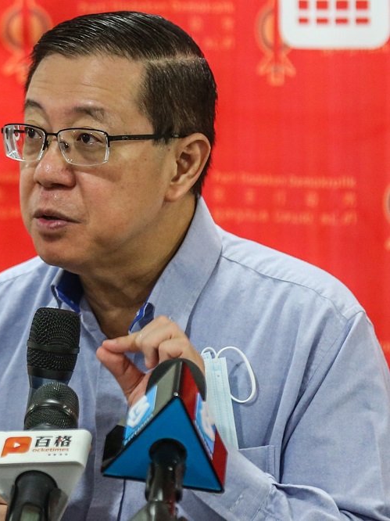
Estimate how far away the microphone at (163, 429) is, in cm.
307.6
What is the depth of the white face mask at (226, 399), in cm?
338.7
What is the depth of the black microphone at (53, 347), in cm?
322.2
